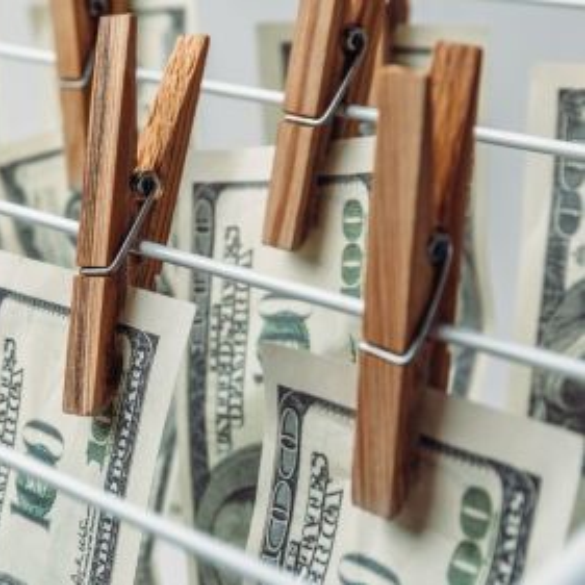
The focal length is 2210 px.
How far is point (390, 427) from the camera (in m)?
0.36
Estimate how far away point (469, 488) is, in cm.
36.6
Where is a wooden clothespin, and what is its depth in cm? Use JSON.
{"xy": [409, 259], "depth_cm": 35.3}
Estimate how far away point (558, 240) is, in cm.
45.7
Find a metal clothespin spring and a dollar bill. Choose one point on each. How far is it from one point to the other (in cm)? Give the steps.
Metal clothespin spring: pixel (434, 304), depth ≈ 36.2 cm
Dollar bill: pixel (257, 313), depth ≈ 44.9 cm
Difference across the image ≈ 2.1 cm
Depth difference = 44.9 − 36.2 = 8.7 cm
Total distance = √(difference across the image² + depth difference²) = √(2.1² + 8.7²) = 8.9 cm
